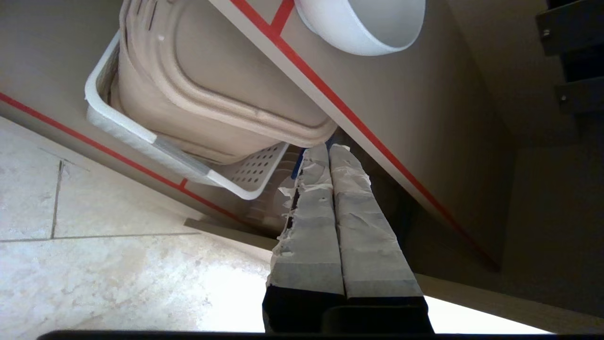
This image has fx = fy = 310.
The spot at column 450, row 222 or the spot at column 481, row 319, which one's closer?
The spot at column 481, row 319.
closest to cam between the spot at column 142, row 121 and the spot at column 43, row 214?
The spot at column 142, row 121.
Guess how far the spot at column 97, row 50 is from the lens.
48.5cm.
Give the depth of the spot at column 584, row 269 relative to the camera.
46.8cm.
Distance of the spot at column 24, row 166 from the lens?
48.5cm.
